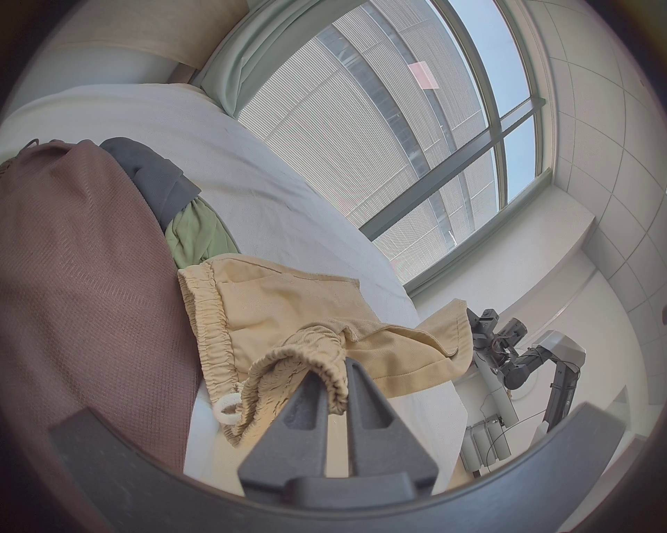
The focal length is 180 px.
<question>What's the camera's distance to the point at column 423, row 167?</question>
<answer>Approximately 4 feet.</answer>
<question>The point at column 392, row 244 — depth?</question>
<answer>Approximately 6 feet.</answer>
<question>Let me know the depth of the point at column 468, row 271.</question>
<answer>Approximately 6 feet.</answer>
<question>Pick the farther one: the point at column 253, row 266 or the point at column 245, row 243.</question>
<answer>The point at column 245, row 243.</answer>
